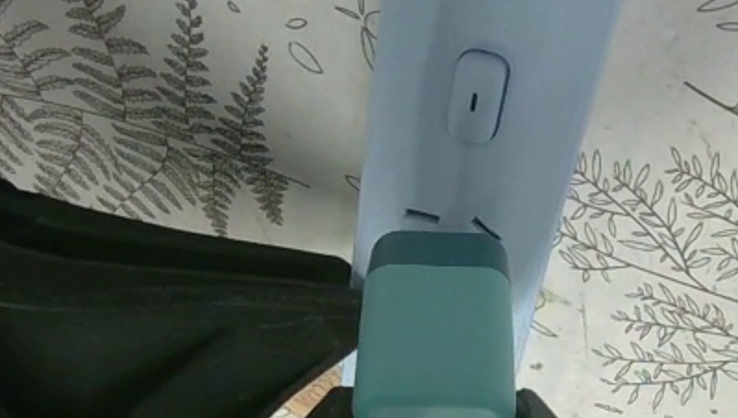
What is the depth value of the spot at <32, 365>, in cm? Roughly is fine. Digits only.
16
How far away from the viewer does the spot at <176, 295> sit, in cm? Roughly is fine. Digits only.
17
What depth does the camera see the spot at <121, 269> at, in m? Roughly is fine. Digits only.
0.16
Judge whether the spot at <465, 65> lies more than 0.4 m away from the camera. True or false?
false
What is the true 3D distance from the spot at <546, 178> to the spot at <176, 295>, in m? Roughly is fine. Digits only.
0.08
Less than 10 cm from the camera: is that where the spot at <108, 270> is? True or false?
false
